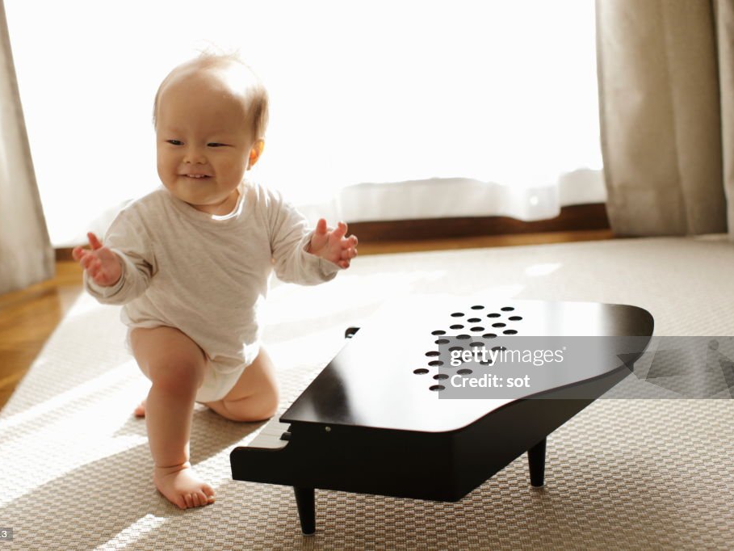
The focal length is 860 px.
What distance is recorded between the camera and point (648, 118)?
6.44 feet

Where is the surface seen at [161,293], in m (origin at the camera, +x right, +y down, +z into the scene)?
(-0.26, 0.02, 1.07)

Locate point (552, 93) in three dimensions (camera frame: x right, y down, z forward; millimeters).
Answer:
(440, -431, 2036)

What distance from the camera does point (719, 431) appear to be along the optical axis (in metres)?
1.08

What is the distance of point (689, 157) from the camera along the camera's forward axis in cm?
196

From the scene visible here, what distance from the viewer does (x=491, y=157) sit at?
6.84 ft

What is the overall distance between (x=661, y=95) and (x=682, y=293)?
56cm

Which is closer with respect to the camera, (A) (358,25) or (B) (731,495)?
(B) (731,495)

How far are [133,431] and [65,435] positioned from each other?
96 mm

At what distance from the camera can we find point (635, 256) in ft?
6.14

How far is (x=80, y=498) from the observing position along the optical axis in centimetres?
102

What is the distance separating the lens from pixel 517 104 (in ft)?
6.69

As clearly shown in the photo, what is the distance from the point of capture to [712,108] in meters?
1.93

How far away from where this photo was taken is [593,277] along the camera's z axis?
1.74m

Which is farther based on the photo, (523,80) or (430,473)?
(523,80)

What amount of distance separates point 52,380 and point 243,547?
65 centimetres

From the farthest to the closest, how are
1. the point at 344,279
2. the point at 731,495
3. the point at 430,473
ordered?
1. the point at 344,279
2. the point at 731,495
3. the point at 430,473

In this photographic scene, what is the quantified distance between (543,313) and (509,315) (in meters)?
0.04

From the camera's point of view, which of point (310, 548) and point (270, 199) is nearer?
point (310, 548)

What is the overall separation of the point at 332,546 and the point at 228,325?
335 mm

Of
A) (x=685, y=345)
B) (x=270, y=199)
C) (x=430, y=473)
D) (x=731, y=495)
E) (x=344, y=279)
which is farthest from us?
(x=344, y=279)

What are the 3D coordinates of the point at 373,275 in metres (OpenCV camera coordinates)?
(0.01, 0.00, 1.89)

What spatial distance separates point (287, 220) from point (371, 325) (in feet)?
0.63
